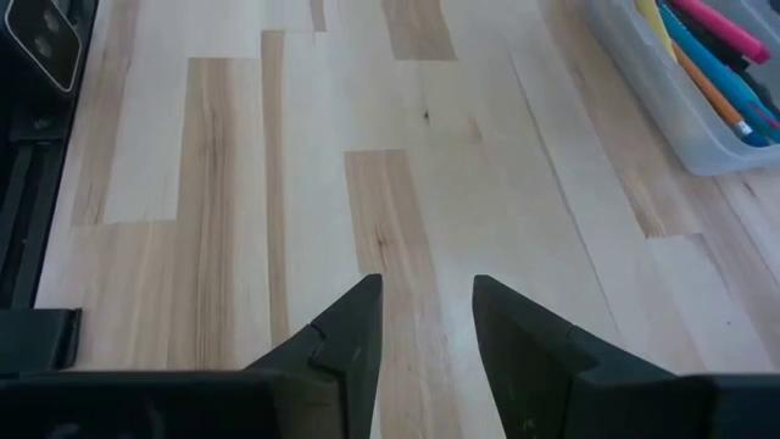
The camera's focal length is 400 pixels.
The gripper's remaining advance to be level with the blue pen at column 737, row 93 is 8.1 inches.
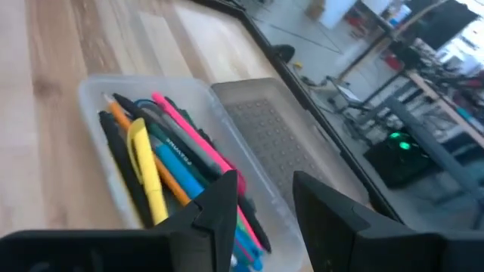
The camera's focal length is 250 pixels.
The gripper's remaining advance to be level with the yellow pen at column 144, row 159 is 2.9 inches.
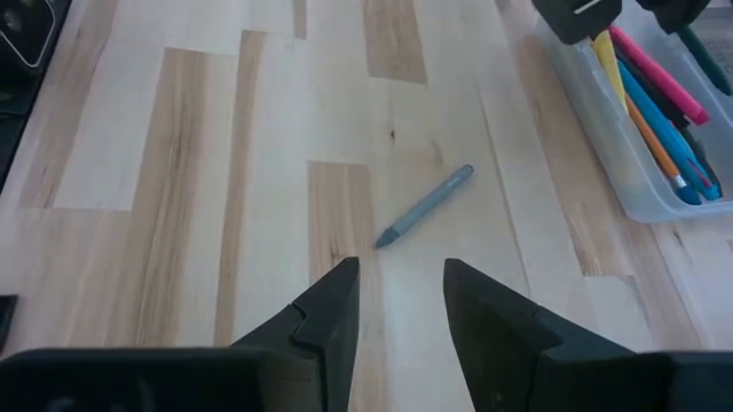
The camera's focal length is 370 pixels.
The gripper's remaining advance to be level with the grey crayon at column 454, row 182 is 5.4 inches.
